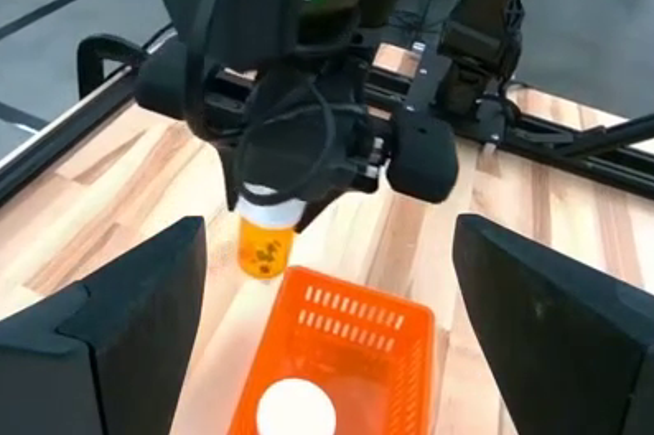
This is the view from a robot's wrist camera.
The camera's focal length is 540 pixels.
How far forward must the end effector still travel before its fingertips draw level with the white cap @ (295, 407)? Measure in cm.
13.9 centimeters forward.

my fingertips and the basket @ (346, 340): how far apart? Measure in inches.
About 13.2 inches.

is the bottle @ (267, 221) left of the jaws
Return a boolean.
True

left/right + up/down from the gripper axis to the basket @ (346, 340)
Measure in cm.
It's 3.5 centimeters right and 22.8 centimeters down.

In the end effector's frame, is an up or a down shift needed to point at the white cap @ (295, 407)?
Shift down.

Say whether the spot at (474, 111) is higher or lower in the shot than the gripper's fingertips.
The spot at (474, 111) is higher in the shot.

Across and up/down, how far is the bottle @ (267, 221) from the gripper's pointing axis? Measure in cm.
You'd move 2.3 centimeters left and 10.4 centimeters down.

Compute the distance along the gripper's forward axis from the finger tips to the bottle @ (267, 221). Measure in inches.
Looks like 8.0 inches.

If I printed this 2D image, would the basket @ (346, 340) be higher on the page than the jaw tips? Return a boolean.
False.

